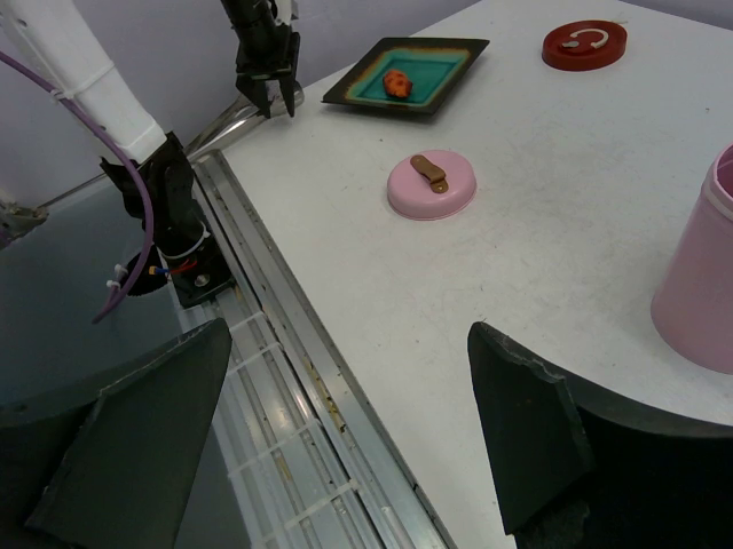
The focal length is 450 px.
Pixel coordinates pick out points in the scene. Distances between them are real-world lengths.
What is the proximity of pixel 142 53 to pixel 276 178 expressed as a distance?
1.030 feet

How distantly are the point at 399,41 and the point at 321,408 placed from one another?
66.3 cm

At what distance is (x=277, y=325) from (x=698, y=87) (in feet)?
1.985

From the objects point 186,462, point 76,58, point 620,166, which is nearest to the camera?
point 186,462

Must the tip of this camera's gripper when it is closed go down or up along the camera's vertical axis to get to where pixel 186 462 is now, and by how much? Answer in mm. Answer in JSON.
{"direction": "down", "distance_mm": 31}

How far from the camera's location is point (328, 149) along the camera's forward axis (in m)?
0.672

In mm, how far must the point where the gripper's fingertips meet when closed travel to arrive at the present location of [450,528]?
256

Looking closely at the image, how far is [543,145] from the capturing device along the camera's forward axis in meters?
0.566

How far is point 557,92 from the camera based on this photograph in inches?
24.80

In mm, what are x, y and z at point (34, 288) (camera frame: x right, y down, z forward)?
(-471, 11, 628)

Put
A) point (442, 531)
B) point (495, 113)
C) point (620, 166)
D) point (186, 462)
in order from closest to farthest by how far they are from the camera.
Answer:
point (186, 462)
point (442, 531)
point (620, 166)
point (495, 113)

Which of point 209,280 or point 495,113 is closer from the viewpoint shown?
point 209,280

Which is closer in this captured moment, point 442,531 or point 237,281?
point 442,531

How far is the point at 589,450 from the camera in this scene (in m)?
0.071

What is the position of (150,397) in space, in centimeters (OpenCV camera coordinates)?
(-4.7, 2.5, 9.6)

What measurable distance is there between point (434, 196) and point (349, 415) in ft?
0.870

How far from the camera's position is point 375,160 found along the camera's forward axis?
629mm

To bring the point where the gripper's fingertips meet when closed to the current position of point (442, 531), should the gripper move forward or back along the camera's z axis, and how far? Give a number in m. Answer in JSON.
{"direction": "forward", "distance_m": 0.186}

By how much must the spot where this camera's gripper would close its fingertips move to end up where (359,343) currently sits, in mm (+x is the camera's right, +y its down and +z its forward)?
(-1, 46, 299)

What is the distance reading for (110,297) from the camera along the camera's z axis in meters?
0.567

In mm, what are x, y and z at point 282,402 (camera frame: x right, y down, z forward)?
(-81, 117, 432)

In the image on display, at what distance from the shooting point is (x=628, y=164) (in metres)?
0.514

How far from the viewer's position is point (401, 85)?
68.8 centimetres

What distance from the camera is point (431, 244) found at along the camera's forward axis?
50.7cm

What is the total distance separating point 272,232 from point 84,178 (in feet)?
1.426

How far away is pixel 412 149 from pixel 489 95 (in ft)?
0.509

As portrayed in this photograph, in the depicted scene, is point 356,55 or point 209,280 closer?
point 209,280
